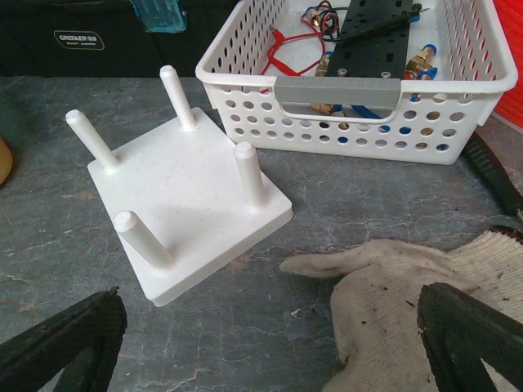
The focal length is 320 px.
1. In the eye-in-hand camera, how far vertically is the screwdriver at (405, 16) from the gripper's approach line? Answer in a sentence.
In the tool frame, the screwdriver at (405, 16)'s up/down displacement from the approach line is 9.0 centimetres up.
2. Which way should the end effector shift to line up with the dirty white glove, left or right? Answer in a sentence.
The dirty white glove is positioned to the gripper's right.
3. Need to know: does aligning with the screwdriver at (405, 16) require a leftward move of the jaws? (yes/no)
no
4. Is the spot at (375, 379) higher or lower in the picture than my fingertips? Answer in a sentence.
The spot at (375, 379) is lower in the picture.
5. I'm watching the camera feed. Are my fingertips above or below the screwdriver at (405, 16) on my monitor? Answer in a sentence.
The fingertips appear below the screwdriver at (405, 16) in the picture.
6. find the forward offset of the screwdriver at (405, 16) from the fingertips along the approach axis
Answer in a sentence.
The forward offset of the screwdriver at (405, 16) from the gripper's fingertips along the approach axis is 30.6 centimetres.
